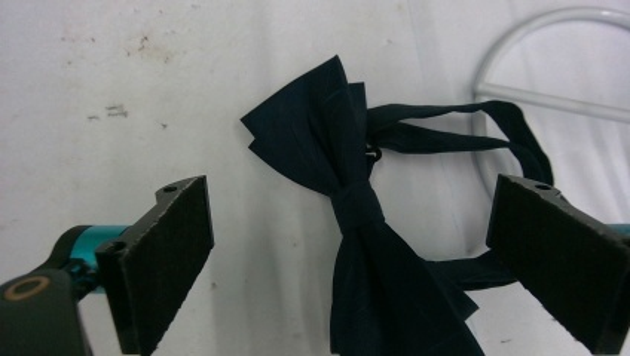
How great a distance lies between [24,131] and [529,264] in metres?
0.184

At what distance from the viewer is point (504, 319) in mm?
133

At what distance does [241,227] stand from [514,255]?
95mm

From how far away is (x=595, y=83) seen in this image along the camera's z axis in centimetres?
15.9

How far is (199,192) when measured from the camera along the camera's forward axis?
9.0cm

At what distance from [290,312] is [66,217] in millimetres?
96

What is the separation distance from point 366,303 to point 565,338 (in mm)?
92

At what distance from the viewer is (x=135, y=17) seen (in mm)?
144

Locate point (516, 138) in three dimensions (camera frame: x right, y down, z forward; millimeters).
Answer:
(74, -14, 119)

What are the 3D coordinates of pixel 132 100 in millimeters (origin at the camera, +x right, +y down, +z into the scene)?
(-77, -33, 137)

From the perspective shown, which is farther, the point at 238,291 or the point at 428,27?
the point at 428,27

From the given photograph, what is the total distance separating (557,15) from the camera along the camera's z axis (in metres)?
0.163

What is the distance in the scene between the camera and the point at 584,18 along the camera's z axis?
165 mm

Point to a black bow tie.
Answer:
(357, 208)

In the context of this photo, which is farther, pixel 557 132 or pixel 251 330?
pixel 557 132

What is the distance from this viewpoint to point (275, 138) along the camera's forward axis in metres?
0.133

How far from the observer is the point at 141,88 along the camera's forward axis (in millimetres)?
138

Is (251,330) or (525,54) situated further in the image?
(525,54)
